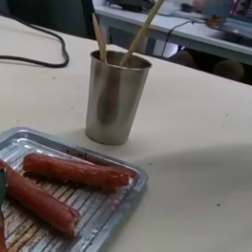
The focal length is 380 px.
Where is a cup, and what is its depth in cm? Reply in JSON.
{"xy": [116, 95], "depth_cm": 37.5}
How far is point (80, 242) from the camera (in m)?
0.251
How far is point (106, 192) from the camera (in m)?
0.312
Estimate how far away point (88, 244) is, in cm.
24.6
